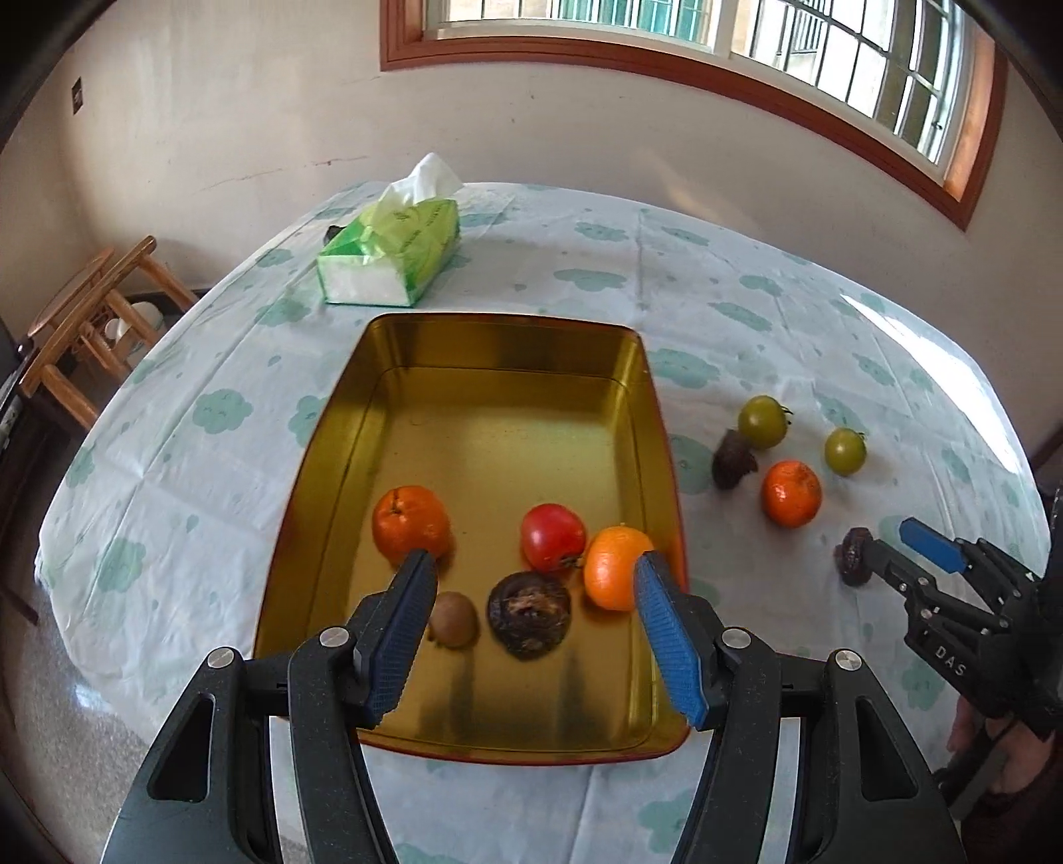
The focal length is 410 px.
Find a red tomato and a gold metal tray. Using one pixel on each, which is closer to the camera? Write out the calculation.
Red tomato: pixel (551, 532), depth ≈ 18.9 cm
Gold metal tray: pixel (507, 415), depth ≈ 26.2 cm
Compare the depths: 18.9 < 26.2
Closer to the camera: red tomato
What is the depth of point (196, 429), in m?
0.240
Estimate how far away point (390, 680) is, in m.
0.072
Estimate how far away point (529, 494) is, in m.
0.230
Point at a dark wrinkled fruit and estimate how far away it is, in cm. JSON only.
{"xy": [529, 607], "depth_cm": 16.7}
